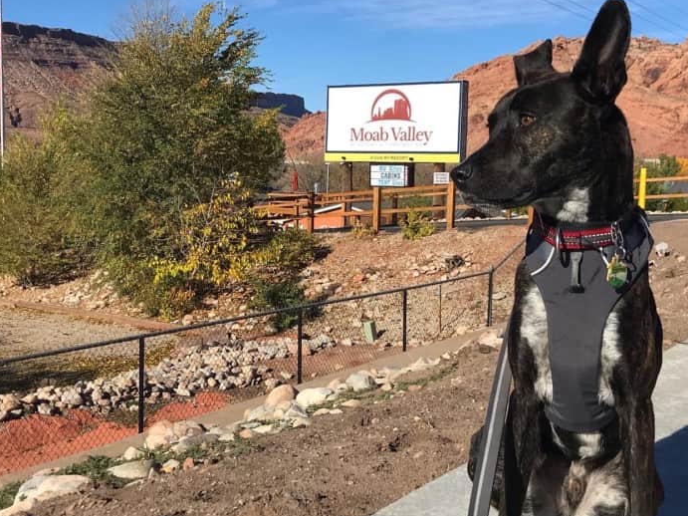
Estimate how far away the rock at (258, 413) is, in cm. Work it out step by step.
Endpoints: (244, 413), (274, 412)
Real size ≈ 31.9 cm
Size in pixels = √((274 − 244)² + (413 − 412)²) = 30 px
Focal length ≈ 820 px
Depth = focal length × real size / size in pixels = 820 × 31.9 / 30 = 871.9 cm
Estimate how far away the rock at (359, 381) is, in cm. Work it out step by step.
Endpoints: (345, 381), (375, 381)
Real size ≈ 34.6 cm
Size in pixels = 375 − 345 = 30 px
Depth = focal length × real size / size in pixels = 820 × 34.6 / 30 = 945.7 cm
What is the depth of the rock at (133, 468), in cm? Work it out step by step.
Endpoints: (108, 472), (153, 464)
Real size ≈ 32.3 cm
Size in pixels = √((153 − 108)² + (472 − 464)²) = 46 px
Depth = focal length × real size / size in pixels = 820 × 32.3 / 46 = 575.8 cm
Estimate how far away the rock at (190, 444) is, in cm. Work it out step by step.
Endpoints: (171, 450), (205, 435)
Real size ≈ 31.2 cm
Size in pixels = √((205 − 171)² + (450 − 435)²) = 37 px
Depth = focal length × real size / size in pixels = 820 × 31.2 / 37 = 691.5 cm
